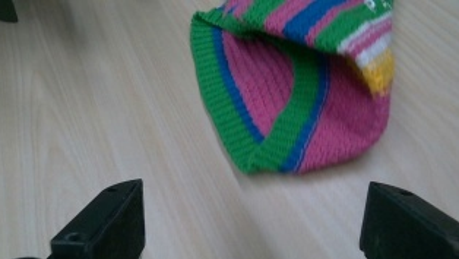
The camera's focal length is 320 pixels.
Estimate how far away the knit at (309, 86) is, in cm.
19.5
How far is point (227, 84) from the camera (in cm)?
21.0
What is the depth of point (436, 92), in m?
0.189
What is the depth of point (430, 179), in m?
0.167
